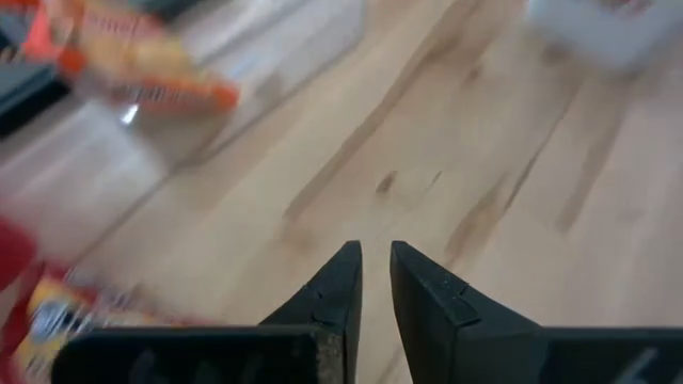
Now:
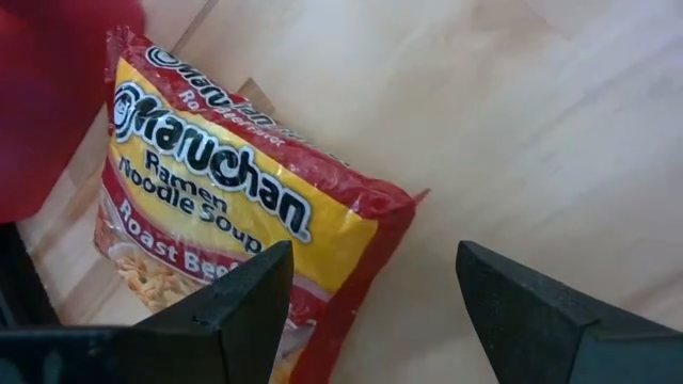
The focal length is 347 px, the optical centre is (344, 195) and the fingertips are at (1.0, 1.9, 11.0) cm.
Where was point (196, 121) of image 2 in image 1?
[113, 319]
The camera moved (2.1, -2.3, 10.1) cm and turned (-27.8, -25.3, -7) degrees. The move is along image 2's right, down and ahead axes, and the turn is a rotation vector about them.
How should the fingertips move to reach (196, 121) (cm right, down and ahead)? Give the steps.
Same point in image 1: (113, 319)
Lens distortion: small
With the camera's turn undone = (113, 319) rotated by (27.8, 25.3, 7) degrees = (297, 123)
Shift in x = 297 − 196 = 101 px
Pixels from centre = 297 − 344 = -47 px
Depth = (focal length × move right − pixels from centre × move ahead) / shift = (347 × 2.1 − (-47) × 10.1) / 101 = (728.7 − (-474.7)) / 101 = 1203.4 / 101 = 11.9 cm
Right of the camera = (x − centre x) × depth / focal length = (196 − 344) × 11.9 / 347 = -5.1 cm
Down from the camera = (y − centre y) × depth / focal length = (121 − 195) × 11.9 / 347 = -2.5 cm
Offset = (right, down, depth) − fingertips = (-5.1, -2.5, 11.9) − (1.0, 1.9, 11.0) = (-6.1, -4.4, 0.9) cm
Between the fingers? no
